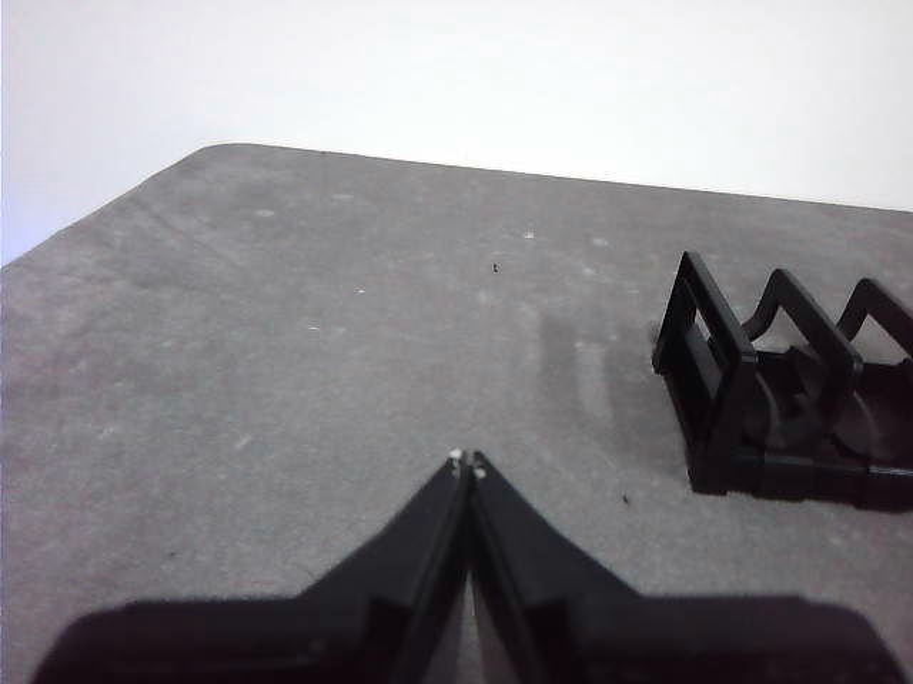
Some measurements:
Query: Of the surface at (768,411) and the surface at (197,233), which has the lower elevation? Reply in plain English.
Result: It's the surface at (197,233).
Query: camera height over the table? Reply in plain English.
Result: The camera is at 21.7 centimetres.
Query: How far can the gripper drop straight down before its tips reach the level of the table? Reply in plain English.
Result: I'd estimate 12.5 centimetres.
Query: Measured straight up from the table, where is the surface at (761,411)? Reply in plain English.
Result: It's 2.6 centimetres up.
